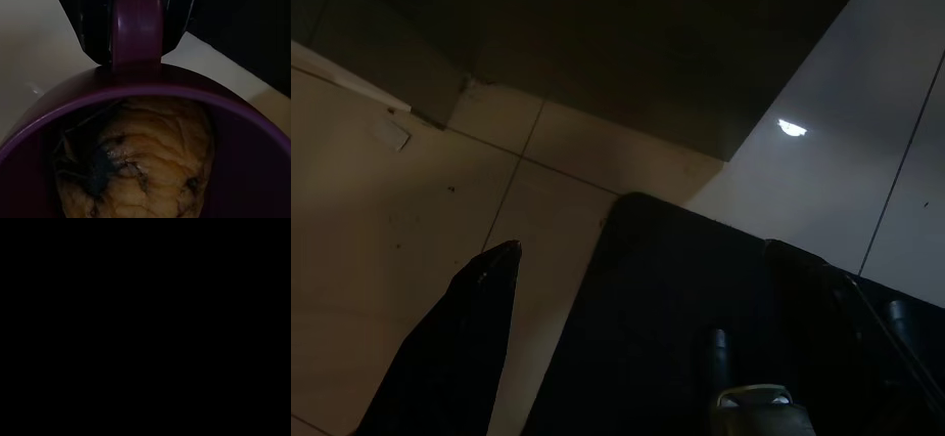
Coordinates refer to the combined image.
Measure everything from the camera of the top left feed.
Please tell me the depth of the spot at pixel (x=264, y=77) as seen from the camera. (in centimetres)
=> Depth: 77.1 cm.
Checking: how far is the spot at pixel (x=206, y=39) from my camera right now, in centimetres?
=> 73.4 cm from the camera.
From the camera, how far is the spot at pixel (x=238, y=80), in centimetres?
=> Depth: 76.6 cm.
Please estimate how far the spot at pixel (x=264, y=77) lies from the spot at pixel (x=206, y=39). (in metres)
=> It's about 0.151 m.
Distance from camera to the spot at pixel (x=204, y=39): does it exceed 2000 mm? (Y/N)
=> N
